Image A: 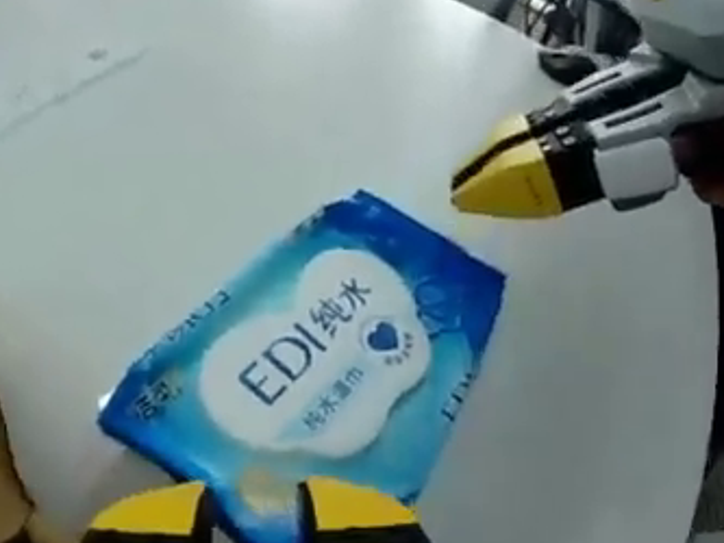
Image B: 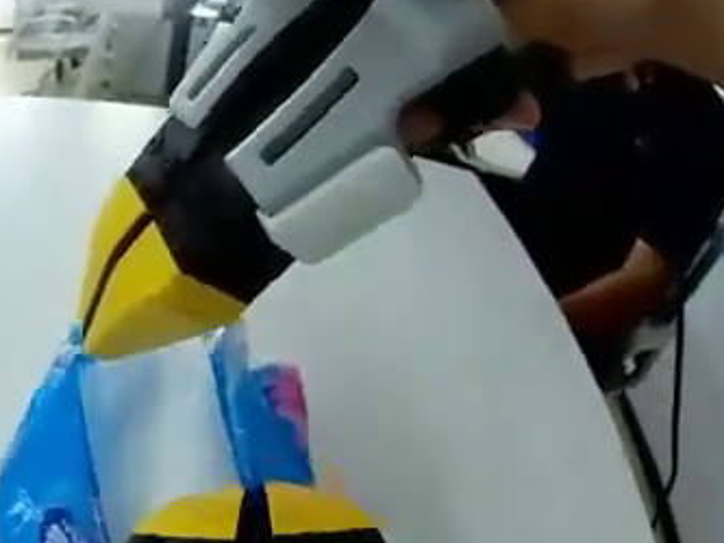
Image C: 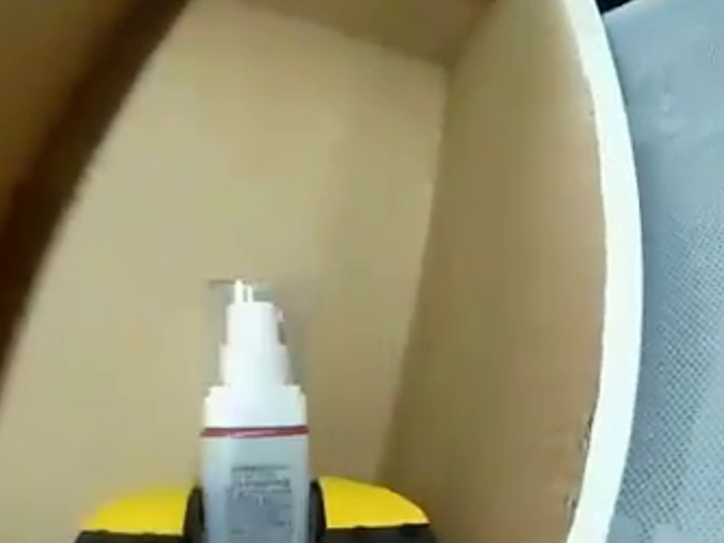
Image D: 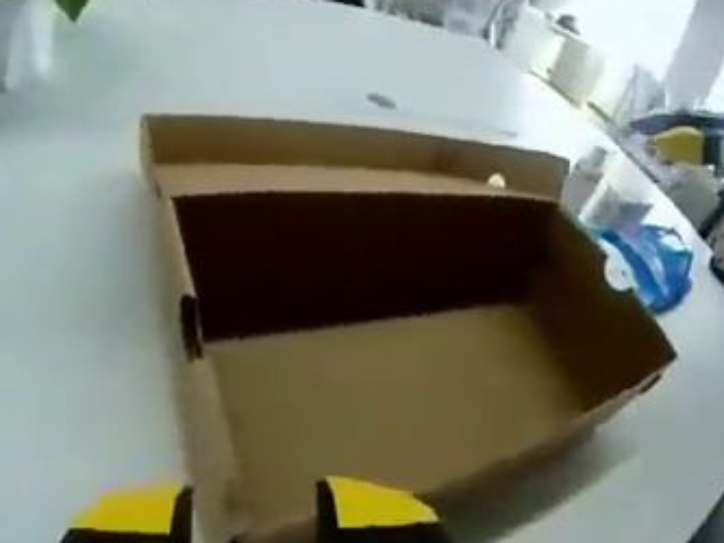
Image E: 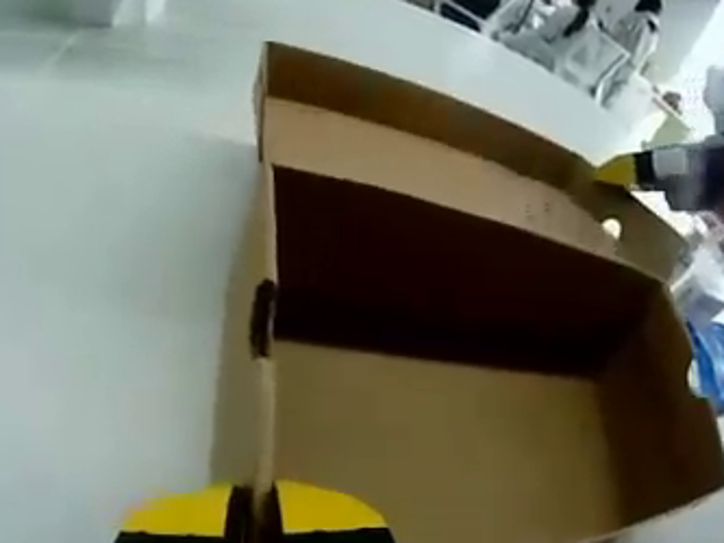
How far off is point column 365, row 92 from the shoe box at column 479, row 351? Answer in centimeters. Around 18.7 centimeters.
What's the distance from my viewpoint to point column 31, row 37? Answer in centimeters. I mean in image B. It's roughly 175.0 centimeters from the lens.
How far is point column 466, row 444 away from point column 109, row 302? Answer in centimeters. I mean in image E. 19.9 centimeters or so.
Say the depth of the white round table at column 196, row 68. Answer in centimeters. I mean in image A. Maybe 34.5 centimeters.
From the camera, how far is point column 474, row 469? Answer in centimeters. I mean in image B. 20.7 centimeters from the camera.
